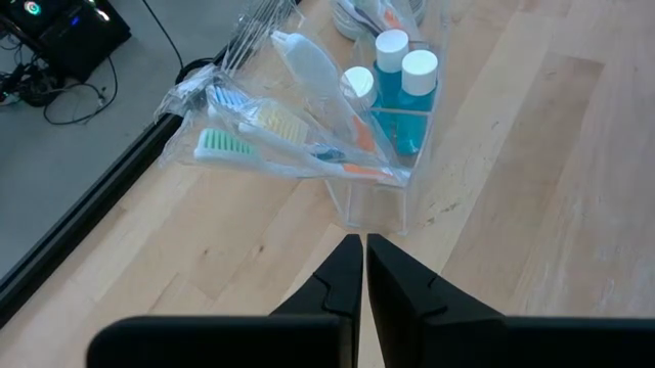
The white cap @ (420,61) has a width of 0.8 inches.
